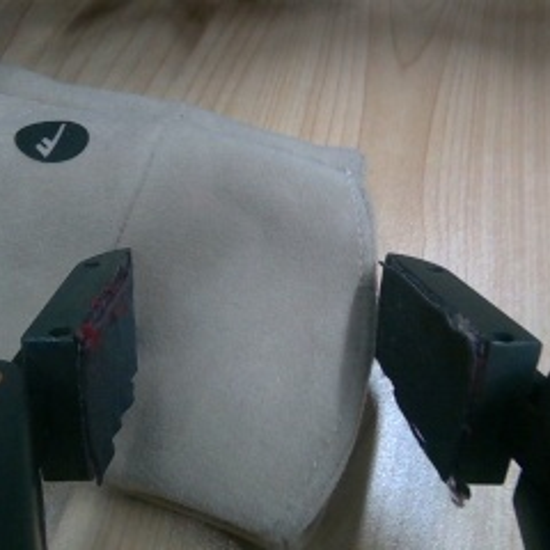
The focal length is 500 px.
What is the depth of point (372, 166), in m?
0.14
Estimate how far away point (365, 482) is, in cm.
10.1
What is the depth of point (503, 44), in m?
0.17
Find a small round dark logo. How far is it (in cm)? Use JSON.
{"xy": [51, 143], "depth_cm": 12.4}
